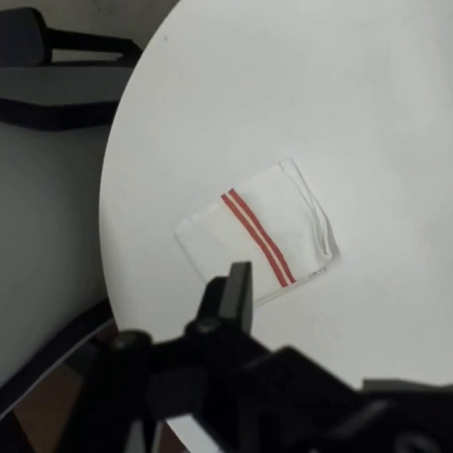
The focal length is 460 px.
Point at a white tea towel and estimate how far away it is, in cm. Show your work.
Position in the image: (262, 227)
Edge pixels: (229, 190), (286, 287)
Size in the image = √((286 − 229)² + (287 − 190)²) = 113 px
True size ≈ 14.3 cm
Distance = focal length × true size ÷ size in the image = 460 × 14.3 ÷ 113 = 58.2 cm
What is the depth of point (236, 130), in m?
0.564
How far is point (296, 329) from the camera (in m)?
0.614
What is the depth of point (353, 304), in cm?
57.2
